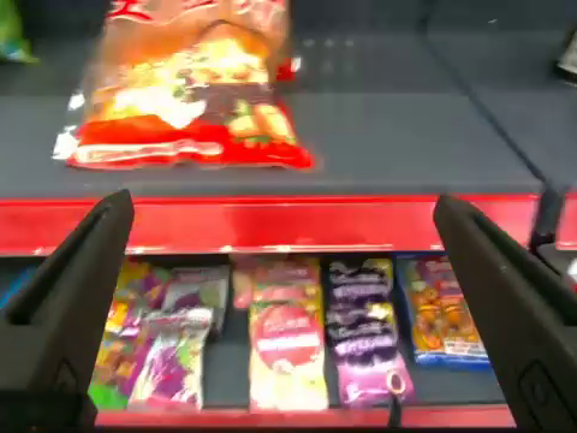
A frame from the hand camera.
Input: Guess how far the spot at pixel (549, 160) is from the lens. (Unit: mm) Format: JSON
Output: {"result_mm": 309}
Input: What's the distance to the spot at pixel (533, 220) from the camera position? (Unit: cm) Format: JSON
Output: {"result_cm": 28.9}
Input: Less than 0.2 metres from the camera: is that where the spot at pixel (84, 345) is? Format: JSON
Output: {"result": true}
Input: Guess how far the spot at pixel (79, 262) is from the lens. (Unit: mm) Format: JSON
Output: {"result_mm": 91}
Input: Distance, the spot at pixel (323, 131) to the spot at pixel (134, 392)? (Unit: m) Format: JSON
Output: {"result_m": 0.460}
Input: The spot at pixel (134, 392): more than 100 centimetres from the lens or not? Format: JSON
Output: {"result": false}
